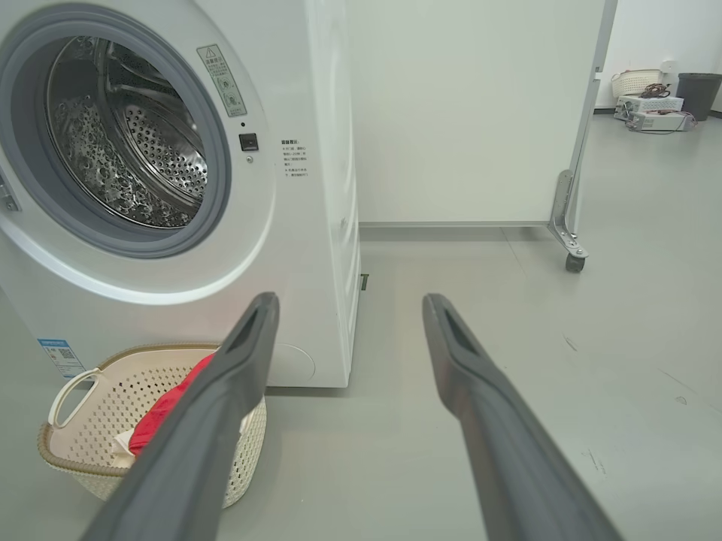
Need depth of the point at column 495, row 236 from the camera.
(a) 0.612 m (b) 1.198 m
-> b
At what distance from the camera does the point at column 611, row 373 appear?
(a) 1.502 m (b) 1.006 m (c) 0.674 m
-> c
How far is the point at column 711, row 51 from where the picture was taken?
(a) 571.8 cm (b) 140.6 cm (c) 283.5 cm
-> c
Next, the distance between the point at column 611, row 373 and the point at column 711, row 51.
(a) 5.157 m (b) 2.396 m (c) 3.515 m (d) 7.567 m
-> c
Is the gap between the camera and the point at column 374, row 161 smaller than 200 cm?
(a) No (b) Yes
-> b
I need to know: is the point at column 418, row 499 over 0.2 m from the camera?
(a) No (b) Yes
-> b
